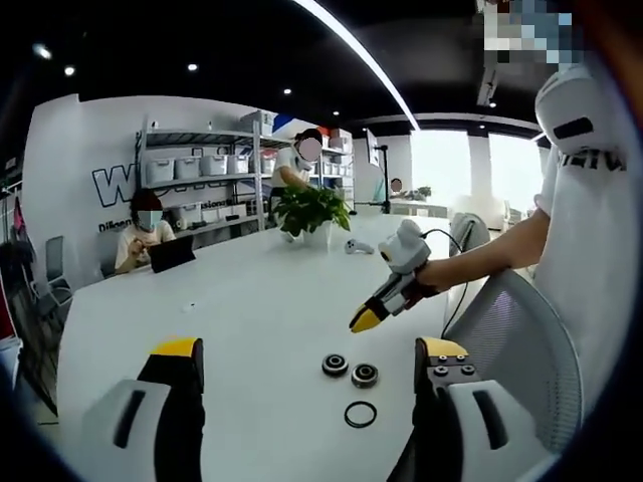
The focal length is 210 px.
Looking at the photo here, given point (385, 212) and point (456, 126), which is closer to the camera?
point (385, 212)

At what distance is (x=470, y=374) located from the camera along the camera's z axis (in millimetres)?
61

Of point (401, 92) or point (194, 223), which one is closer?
point (194, 223)

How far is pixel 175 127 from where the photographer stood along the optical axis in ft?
6.897

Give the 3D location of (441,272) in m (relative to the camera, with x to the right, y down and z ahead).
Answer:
(0.206, 0.047, 0.305)

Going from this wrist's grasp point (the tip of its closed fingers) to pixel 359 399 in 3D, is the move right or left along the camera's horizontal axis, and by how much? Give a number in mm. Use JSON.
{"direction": "right", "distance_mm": 59}

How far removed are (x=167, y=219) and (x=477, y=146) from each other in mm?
6774

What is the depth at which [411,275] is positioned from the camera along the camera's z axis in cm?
31.1

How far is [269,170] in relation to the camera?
2831 millimetres

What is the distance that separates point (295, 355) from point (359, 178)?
19.055 feet

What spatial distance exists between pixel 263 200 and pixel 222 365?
110.72 inches

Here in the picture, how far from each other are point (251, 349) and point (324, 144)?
13.644 feet

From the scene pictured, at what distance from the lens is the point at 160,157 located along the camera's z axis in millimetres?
1977

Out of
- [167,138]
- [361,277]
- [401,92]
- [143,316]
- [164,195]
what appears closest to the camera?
[143,316]

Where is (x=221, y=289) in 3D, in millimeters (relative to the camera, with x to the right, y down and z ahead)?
(-298, 142, 607)

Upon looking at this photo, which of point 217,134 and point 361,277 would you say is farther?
point 217,134

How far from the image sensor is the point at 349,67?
8.283 ft

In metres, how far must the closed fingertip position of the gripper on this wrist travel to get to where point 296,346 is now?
0.295

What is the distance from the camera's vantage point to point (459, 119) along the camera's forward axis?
12.871ft

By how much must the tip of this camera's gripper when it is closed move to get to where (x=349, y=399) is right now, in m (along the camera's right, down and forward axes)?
(0.044, 0.169, 0.133)

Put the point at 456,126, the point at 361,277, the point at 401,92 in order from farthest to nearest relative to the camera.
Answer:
the point at 456,126, the point at 401,92, the point at 361,277

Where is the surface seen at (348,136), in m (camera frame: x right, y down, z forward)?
(0.808, -2.787, 4.927)

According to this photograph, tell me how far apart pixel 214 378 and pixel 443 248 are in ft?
3.300

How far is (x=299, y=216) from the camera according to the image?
0.957 metres

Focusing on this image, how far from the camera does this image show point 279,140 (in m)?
2.938

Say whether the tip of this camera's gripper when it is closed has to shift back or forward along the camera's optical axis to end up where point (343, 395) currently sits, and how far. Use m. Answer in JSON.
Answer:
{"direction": "forward", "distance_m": 0.142}

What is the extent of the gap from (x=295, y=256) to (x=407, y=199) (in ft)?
12.980
